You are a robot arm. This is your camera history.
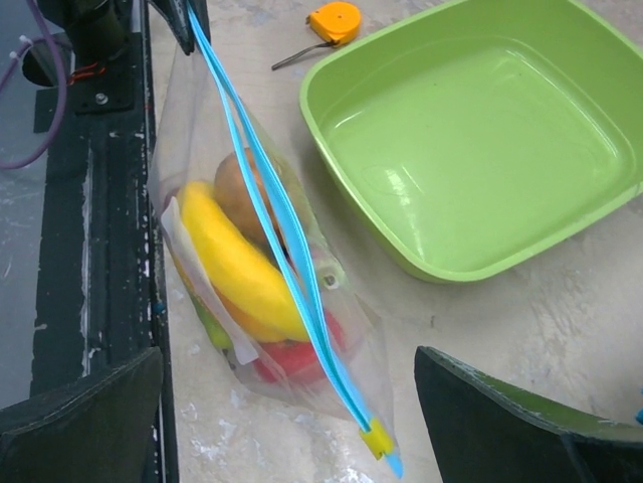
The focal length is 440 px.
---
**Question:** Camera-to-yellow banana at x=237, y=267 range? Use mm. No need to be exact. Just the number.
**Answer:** 274

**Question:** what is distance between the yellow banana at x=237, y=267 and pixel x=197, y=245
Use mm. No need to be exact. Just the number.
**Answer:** 34

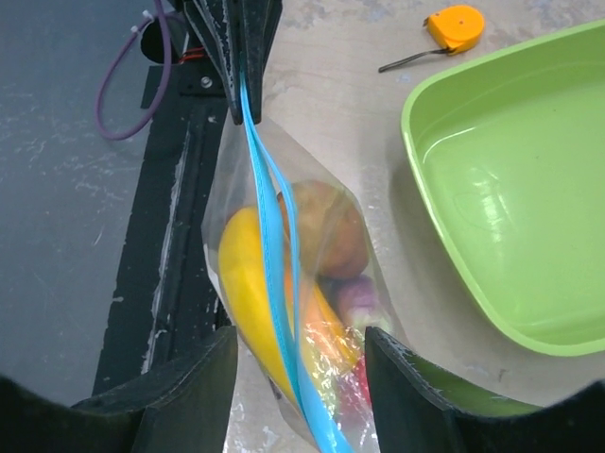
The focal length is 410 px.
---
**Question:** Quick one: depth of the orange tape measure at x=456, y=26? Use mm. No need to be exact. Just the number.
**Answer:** 490

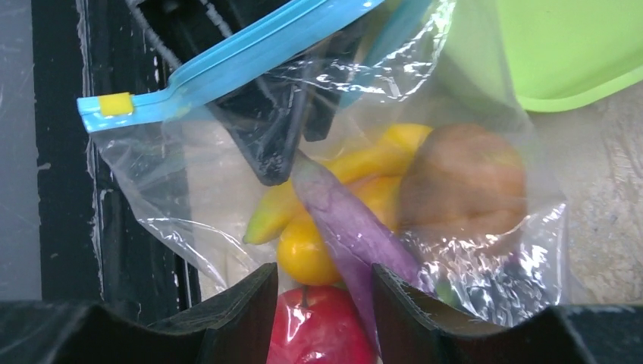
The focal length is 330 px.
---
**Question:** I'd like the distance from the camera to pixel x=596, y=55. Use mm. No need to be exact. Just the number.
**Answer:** 281

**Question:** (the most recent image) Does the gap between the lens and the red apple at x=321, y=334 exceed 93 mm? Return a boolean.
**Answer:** true

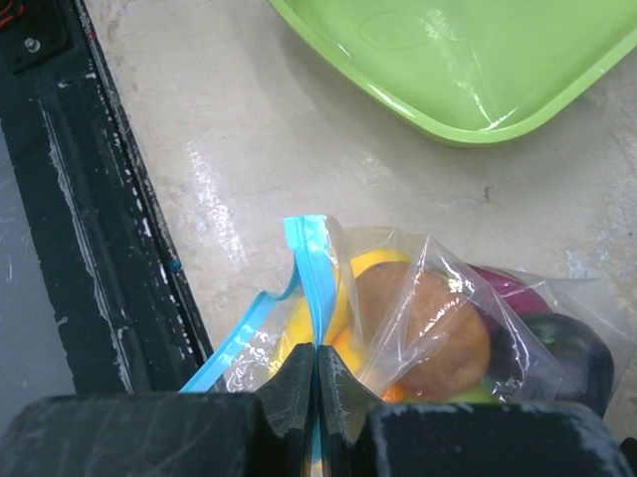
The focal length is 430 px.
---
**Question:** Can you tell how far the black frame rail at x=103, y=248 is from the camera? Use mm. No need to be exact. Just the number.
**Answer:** 389

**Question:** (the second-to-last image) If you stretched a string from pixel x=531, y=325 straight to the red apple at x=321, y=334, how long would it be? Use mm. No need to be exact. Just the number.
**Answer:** 149

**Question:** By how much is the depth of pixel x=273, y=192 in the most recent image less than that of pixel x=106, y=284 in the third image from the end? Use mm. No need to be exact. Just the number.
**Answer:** 56

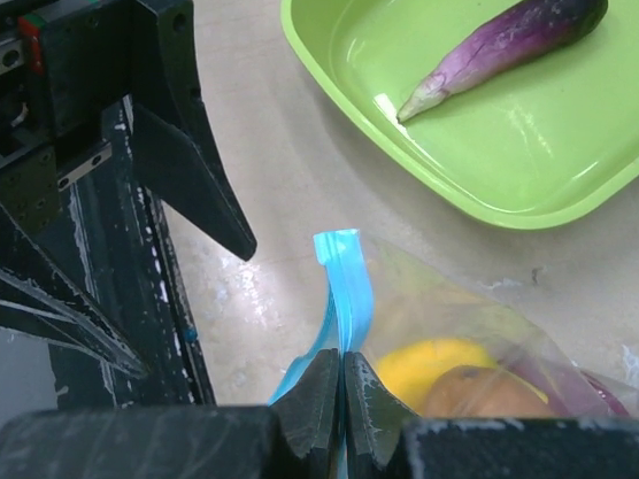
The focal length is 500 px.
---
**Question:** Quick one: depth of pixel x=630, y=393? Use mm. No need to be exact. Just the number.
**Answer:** 311

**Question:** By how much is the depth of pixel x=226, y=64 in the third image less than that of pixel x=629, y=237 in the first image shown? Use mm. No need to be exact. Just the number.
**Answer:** 381

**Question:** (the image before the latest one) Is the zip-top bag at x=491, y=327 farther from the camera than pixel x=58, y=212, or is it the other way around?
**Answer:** pixel x=58, y=212

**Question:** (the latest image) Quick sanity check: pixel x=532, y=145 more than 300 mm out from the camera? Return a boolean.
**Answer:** true

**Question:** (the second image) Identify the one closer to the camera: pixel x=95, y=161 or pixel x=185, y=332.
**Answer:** pixel x=185, y=332

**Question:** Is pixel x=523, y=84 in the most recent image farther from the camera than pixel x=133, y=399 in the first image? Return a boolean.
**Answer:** true

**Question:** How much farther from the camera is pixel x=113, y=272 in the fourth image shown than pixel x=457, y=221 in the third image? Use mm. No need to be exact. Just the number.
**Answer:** 211

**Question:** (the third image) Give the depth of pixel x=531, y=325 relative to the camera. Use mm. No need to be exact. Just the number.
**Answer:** 36

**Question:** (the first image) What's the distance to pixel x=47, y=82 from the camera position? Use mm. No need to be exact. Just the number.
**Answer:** 518

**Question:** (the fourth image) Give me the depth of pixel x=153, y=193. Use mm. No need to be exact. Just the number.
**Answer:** 401

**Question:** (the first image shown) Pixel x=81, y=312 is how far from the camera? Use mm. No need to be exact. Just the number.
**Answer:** 407

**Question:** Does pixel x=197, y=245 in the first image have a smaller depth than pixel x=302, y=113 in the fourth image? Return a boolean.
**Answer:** true

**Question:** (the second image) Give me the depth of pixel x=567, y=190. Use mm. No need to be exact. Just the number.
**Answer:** 422

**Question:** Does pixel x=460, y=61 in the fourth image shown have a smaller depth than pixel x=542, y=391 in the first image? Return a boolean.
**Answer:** true

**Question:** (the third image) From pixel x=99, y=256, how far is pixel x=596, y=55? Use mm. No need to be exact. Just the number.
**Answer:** 457

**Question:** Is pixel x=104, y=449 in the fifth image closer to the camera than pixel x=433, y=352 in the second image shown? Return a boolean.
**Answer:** true

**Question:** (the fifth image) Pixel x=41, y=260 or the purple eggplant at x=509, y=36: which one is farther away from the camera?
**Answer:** purple eggplant at x=509, y=36

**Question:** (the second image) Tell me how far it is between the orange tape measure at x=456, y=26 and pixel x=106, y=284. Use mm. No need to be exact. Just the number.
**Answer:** 496

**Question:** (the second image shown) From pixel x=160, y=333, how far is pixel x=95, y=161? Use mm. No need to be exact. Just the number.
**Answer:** 223

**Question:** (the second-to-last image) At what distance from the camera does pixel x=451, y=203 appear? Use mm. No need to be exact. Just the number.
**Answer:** 340

